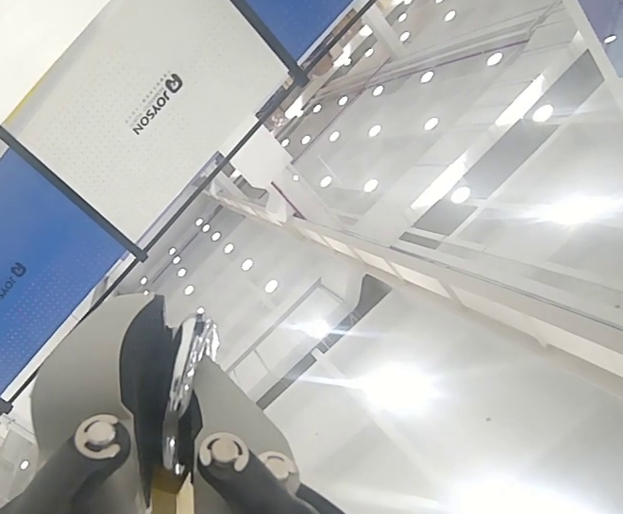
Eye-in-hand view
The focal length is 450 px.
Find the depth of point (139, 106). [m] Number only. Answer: 2.66
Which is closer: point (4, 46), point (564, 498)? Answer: point (4, 46)
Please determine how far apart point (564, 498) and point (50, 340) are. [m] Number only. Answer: 6.65
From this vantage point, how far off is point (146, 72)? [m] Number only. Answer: 2.64
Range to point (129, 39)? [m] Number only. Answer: 2.58
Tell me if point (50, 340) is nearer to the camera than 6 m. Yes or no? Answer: Yes.
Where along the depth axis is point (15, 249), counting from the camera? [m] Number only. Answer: 2.61
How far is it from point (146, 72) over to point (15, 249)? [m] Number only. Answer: 1.36
